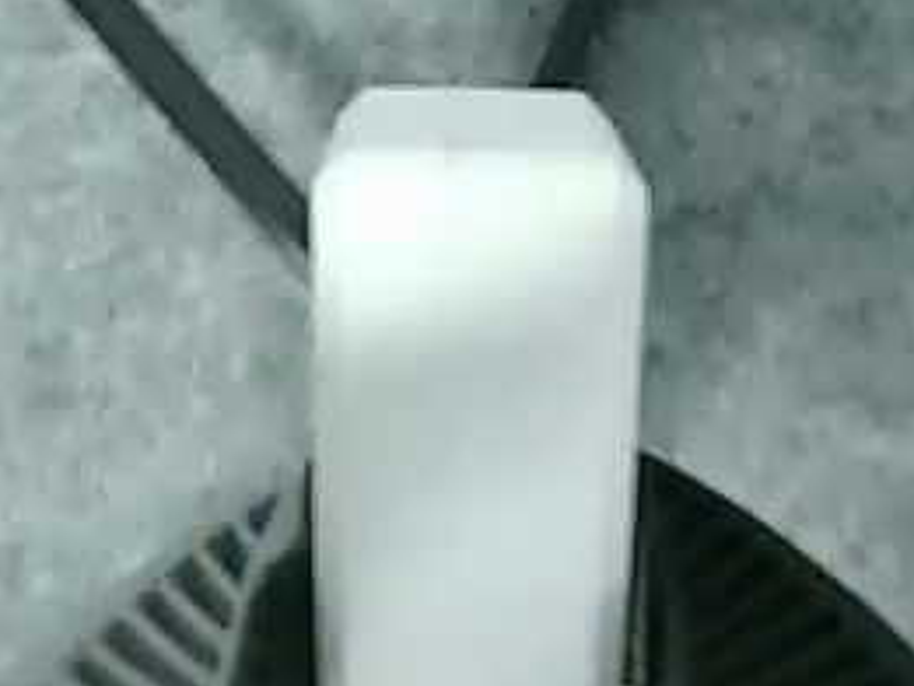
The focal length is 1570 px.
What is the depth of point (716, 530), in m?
0.116
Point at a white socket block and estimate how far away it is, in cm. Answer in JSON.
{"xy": [478, 215], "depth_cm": 10.3}
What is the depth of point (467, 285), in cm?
10.4
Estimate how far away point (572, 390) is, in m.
0.105
